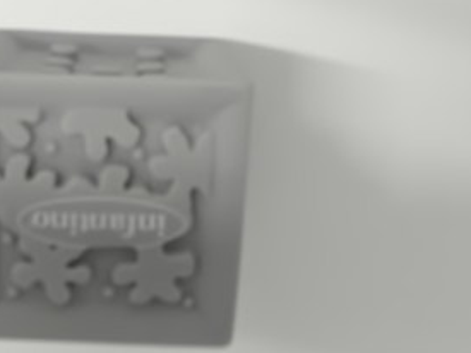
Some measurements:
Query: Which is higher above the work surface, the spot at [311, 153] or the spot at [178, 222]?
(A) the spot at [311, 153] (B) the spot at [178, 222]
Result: (B)
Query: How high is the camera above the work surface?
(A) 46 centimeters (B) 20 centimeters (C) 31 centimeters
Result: (B)
